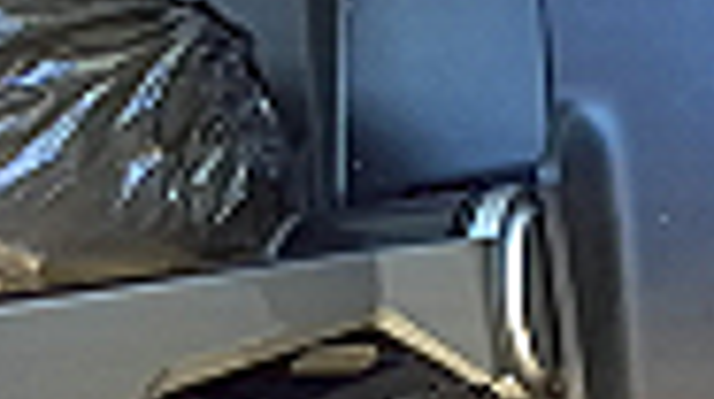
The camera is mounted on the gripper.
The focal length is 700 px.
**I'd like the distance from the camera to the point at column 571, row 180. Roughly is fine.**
~41 cm

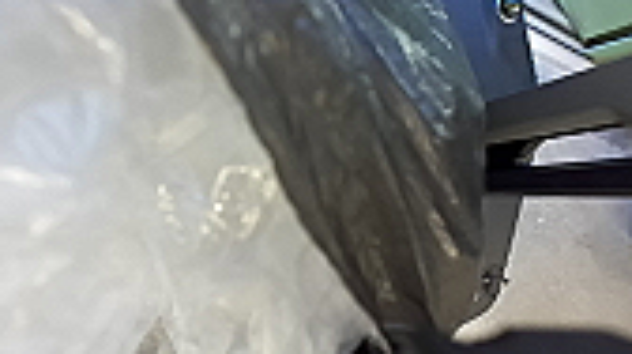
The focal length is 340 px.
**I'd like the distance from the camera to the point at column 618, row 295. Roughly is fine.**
~114 cm

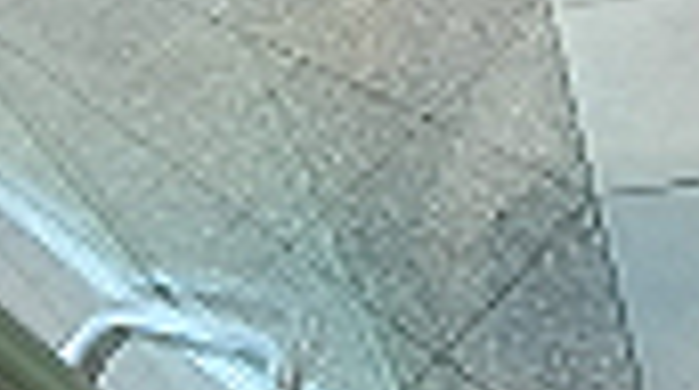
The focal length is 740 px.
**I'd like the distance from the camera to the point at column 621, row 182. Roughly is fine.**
~146 cm

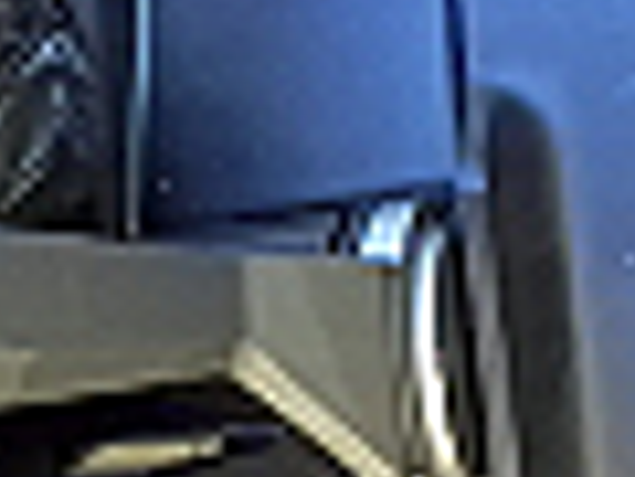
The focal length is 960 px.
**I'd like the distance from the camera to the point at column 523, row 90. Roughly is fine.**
~40 cm

